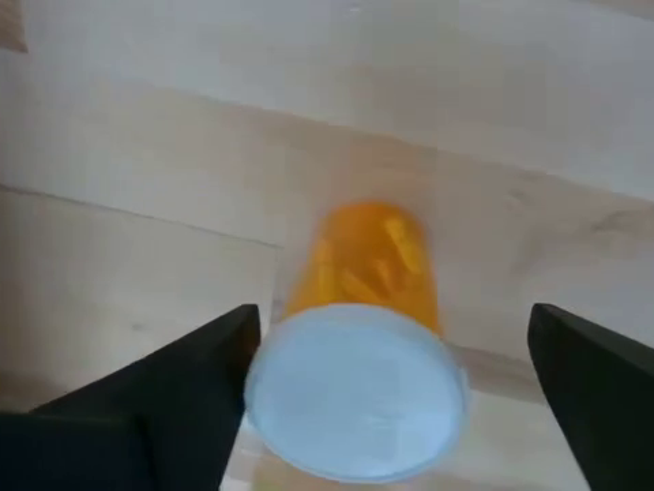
In the wrist camera, up or down from the end effector centerline, how far is the orange bottle seen at <364, 274>? (Unit: centimetres)
up by 1.4 centimeters
What is the separation between the fingertips and the white cap seen at <357, 393>?
A. 3.0 centimeters
B. 1.2 centimeters
C. 1.9 centimeters
A. 3.0 centimeters
To get my fingers lined up with the orange bottle seen at <364, 274>, which way and how far do I move sideways? (Unit: centimetres)
left by 0.8 centimeters
